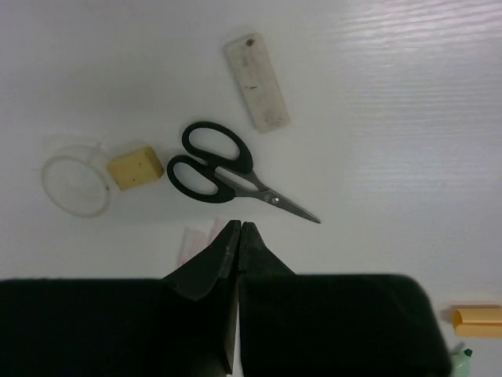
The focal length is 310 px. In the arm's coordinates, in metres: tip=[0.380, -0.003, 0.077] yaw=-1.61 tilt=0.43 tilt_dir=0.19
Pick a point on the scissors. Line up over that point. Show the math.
Scissors: pixel (241, 166)
Going straight down, the gripper lands at: (255, 170)
Offset right in the image ≈ -0.009 m
Offset up in the image ≈ 0.003 m
Image right, in the arm's axes = (cos(yaw), sin(yaw)) = (cos(-1.61), sin(-1.61)) = (-0.039, -0.999)
Image up, in the arm's axes = (-sin(yaw), cos(yaw)) = (0.999, -0.039)
Move = offset right × image right + offset up × image up = -0.009 × (-0.039, -0.999) + 0.003 × (0.999, -0.039) = (0.003, 0.009) m
Target = tip + move = (0.380, -0.003) + (0.003, 0.009) = (0.383, 0.006) m
Length of the move = √(0.003² + 0.009²) = 0.009 m
Already lined up (within 0.02 m)? 0.009 < 0.02, so yes
